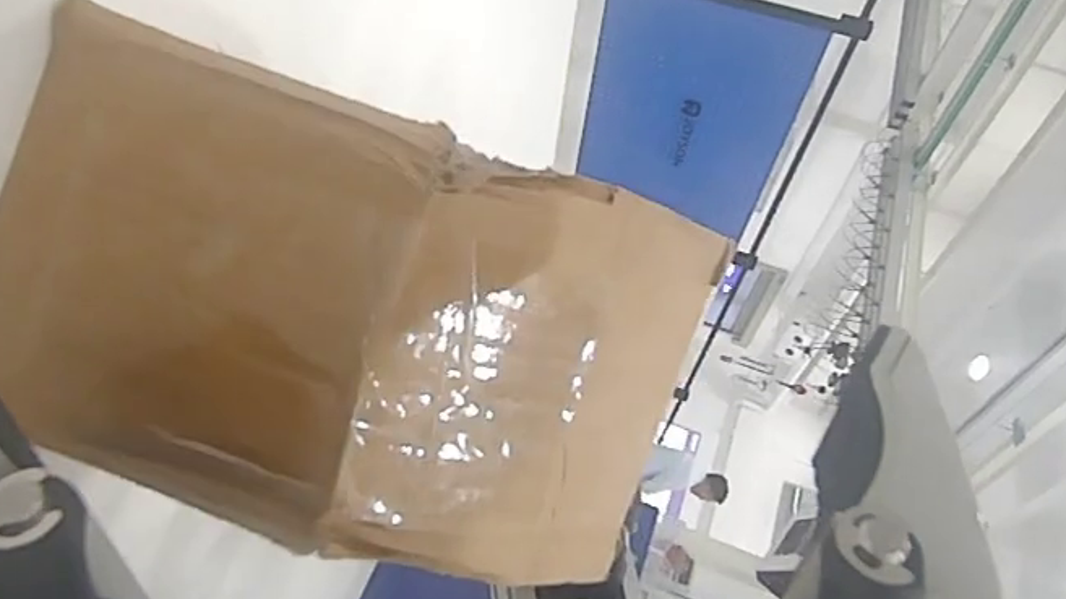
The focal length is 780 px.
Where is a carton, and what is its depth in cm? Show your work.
Pixel: (219, 270)
Endpoints: (251, 530), (397, 117)
Size in pixels = sqrt((397 - 251)^2 + (530 - 117)^2) = 438 px
Actual size ≈ 6.9 cm
Distance from the camera = focal length * actual size / size in pixels = 780 * 6.9 / 438 = 12.3 cm
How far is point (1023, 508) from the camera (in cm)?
505.0
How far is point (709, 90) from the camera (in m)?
3.296
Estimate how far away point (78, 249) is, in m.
0.131
